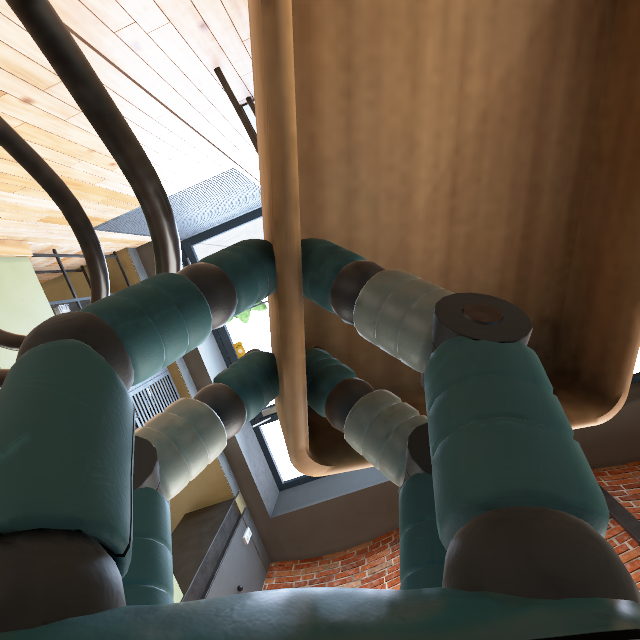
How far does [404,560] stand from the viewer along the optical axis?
0.08 meters

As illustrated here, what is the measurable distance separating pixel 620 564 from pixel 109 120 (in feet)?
1.33

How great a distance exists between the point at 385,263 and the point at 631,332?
3.28 inches

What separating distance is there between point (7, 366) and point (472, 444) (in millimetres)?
2786

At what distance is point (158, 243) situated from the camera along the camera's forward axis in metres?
0.41

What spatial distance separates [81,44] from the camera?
4.093 ft

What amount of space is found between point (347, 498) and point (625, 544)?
88.92 inches

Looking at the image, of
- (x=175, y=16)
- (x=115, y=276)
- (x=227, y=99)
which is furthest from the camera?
(x=115, y=276)

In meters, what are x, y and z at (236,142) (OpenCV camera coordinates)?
(-0.483, -1.026, 2.445)

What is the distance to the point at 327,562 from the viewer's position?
420.5 cm

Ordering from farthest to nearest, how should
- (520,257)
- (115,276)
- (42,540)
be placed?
(115,276) → (520,257) → (42,540)

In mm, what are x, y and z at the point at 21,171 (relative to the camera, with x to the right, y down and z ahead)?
(-1292, -643, 1831)

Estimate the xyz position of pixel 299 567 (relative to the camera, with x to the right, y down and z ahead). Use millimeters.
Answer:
(-205, 2481, 4239)

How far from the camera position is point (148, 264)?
405.9 cm

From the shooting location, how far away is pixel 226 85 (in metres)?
1.65

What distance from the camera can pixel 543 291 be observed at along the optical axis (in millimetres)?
159

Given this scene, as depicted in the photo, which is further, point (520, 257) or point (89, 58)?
point (89, 58)

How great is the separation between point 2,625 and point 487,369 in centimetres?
6.3

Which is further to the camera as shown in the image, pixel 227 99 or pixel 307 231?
pixel 227 99

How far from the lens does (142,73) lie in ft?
4.89

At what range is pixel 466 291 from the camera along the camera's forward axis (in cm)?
15.1

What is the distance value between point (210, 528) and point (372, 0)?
13.788 ft
